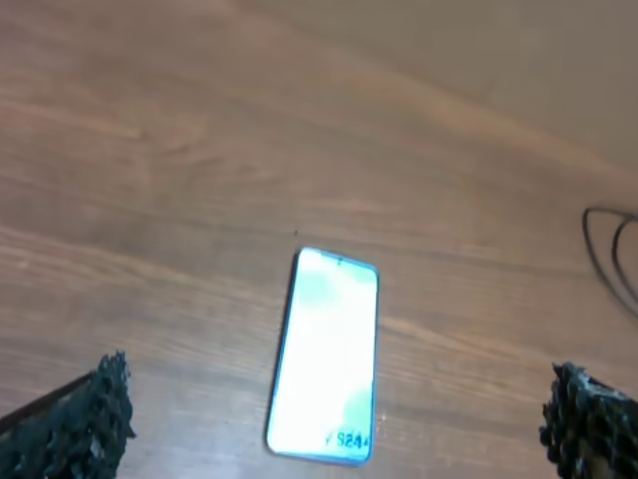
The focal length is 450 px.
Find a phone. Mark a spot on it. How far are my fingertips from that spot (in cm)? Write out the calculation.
Where the fingertips would meet: pixel (339, 390), depth ≈ 9.5 cm
Phone: pixel (320, 423), depth ≈ 30.8 cm
Ahead = object depth − fingertip depth = 30.8 − 9.5 = 21.3 cm
Right of the fingertips ≈ -1.6 cm
Down from the fingertips ≈ 9.8 cm
Total distance = √(ahead² + right² + down²) = √(21.3² + (-1.6)² + 9.8²) = 23.5 cm
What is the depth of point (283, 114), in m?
0.467
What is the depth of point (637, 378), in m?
0.467
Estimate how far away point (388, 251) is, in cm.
42.5
